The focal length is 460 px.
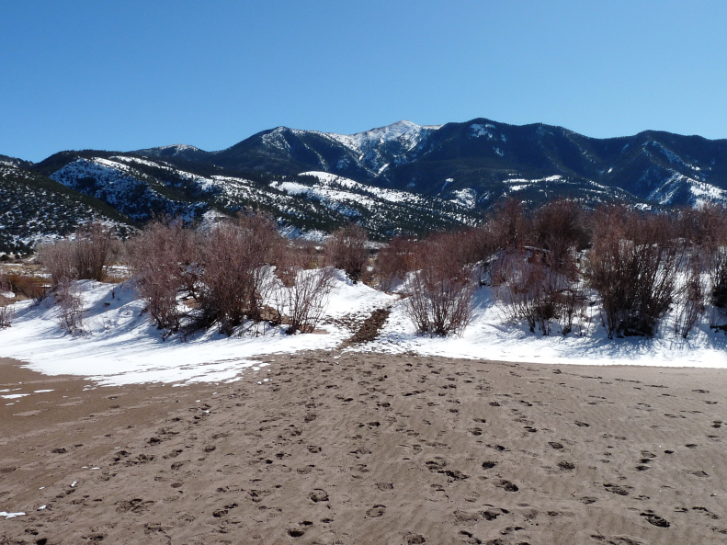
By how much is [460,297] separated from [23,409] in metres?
9.81

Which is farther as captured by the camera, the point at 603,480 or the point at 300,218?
the point at 300,218

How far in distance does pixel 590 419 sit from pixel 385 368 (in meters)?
3.87

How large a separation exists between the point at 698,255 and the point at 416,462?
42.4 ft

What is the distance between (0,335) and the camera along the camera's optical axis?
13837 millimetres

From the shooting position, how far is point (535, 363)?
365 inches

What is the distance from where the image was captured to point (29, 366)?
9.85m

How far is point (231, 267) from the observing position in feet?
41.2

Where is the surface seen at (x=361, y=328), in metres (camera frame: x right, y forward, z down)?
(-0.02, 13.01, 1.60)

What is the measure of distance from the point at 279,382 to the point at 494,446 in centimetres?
395

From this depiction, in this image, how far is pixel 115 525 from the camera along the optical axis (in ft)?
11.1

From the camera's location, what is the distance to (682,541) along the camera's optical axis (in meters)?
2.84

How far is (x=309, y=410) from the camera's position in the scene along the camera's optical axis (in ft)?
19.6

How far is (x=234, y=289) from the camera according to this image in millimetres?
12550

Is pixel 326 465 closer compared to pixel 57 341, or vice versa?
pixel 326 465

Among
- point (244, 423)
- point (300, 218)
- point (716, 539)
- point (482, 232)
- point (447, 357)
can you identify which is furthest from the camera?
point (300, 218)

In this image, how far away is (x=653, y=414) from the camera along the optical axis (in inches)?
214

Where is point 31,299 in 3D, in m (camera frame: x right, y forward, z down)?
(-11.74, 16.97, 0.96)

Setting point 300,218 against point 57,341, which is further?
point 300,218

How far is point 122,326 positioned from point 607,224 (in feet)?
46.4

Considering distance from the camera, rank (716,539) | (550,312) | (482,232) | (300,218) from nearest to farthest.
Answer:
(716,539) → (550,312) → (482,232) → (300,218)

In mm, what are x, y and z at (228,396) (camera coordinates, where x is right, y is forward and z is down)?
(-1944, 6747, 1807)

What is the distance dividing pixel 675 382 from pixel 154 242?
1433cm
